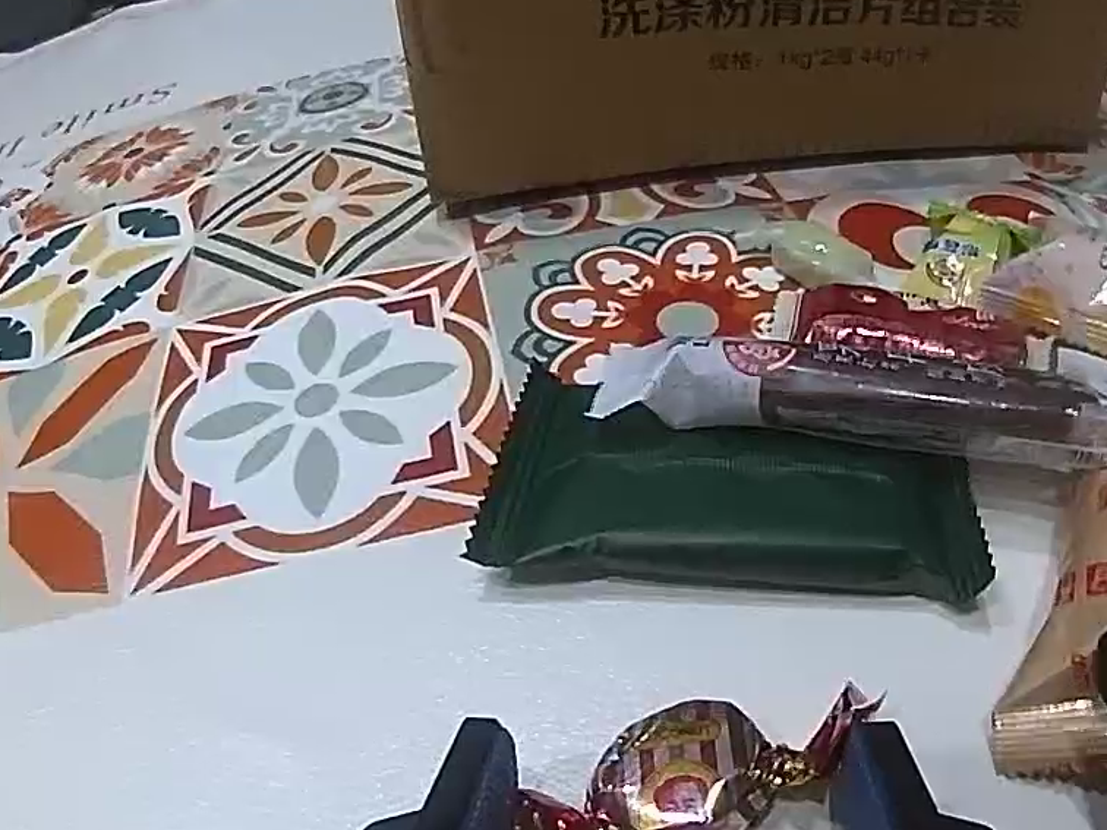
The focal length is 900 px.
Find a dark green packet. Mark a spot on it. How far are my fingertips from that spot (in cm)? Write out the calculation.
Where the fingertips would meet: pixel (675, 751), depth ≈ 13.1 cm
Dark green packet: pixel (618, 495), depth ≈ 16.1 cm
Forward = object depth - fingertip depth = 16.1 - 13.1 = 3.0 cm
Right of the fingertips ≈ -1.0 cm
Down from the fingertips ≈ -3.9 cm
Distance = √(forward² + right² + down²) = √(3.0² + (-1.0)² + (-3.9)²) = 5.0 cm
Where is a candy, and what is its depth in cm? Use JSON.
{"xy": [684, 786], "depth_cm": 12.4}
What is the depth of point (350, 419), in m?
0.19
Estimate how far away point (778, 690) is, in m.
0.15
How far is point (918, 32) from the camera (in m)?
0.23
